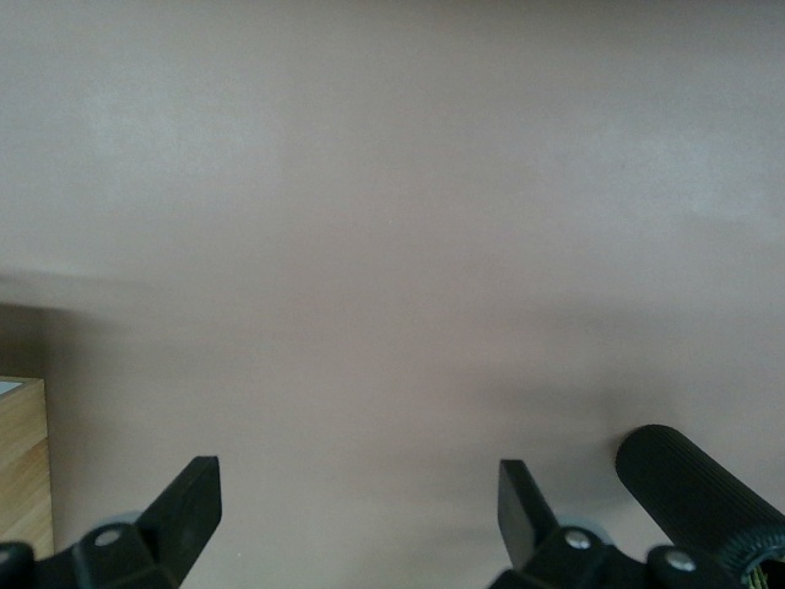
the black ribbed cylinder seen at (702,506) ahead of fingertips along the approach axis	26 cm
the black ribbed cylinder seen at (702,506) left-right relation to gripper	right
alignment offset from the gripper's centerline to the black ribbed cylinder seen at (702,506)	right 31 cm, down 17 cm
